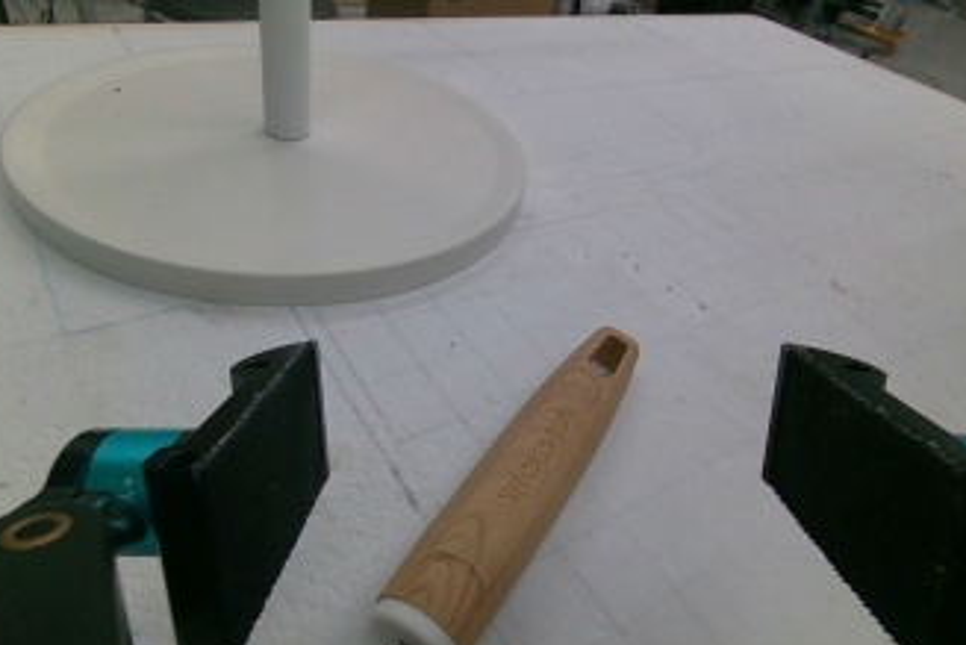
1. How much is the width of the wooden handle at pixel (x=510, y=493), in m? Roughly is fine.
Probably around 0.02 m.
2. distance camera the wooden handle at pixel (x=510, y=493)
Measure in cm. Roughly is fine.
The wooden handle at pixel (x=510, y=493) sits about 15 cm away.
